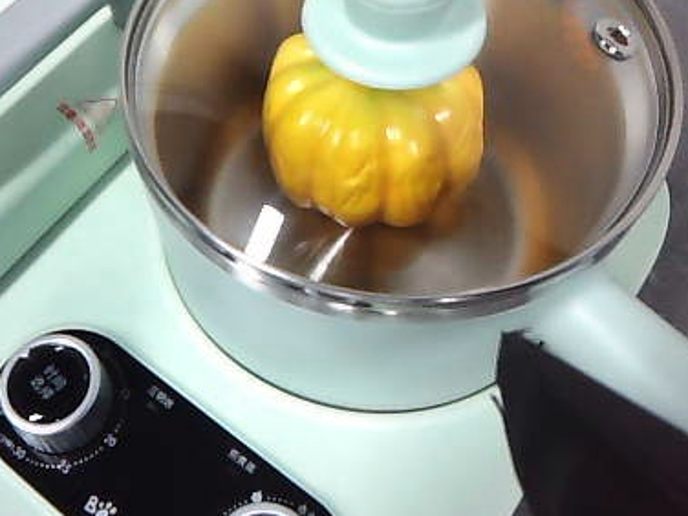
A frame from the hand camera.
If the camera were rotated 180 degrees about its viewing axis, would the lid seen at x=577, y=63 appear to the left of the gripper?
Yes.
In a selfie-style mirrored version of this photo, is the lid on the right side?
No.
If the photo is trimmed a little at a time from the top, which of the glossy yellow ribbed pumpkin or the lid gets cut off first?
The lid.
